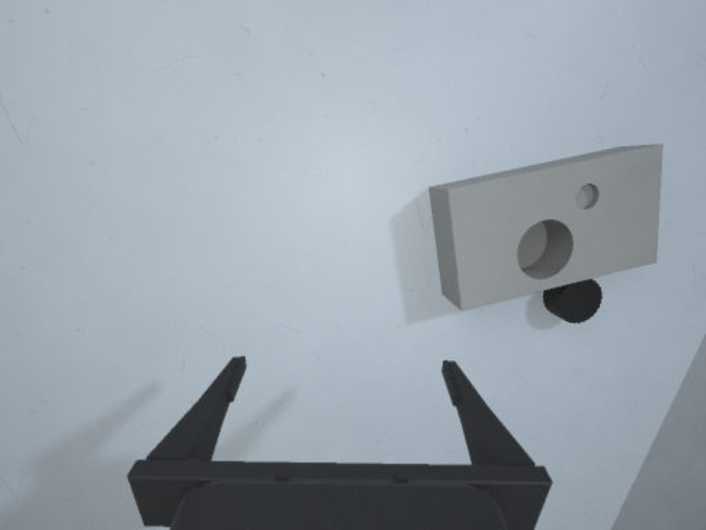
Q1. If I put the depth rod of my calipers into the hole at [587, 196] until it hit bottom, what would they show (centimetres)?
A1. 0.5

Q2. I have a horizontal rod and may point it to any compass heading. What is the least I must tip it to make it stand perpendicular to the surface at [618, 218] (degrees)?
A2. 90

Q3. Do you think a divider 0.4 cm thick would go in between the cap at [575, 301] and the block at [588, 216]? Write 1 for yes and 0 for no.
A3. 1

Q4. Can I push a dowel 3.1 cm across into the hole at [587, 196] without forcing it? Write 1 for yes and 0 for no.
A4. 0

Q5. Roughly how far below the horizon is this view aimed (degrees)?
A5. 73

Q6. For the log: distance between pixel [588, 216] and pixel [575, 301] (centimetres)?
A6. 6.5

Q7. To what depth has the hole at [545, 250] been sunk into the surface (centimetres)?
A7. 2.5

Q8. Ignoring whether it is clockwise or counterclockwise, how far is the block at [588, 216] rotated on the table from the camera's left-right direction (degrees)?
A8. 11

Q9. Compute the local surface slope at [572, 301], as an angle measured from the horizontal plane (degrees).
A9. 0

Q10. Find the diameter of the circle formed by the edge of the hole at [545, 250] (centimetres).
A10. 3.8

